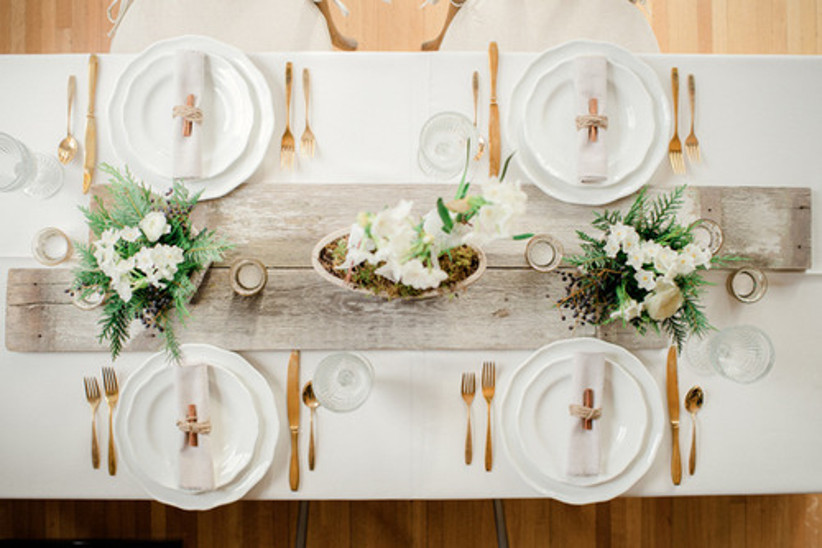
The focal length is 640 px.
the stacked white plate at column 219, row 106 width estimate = 28.8 centimetres
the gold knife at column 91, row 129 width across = 1.8 centimetres
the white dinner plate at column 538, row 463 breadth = 27.9 centimetres
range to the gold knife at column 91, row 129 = 113.2 centimetres
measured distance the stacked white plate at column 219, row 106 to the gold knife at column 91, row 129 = 23.1 centimetres
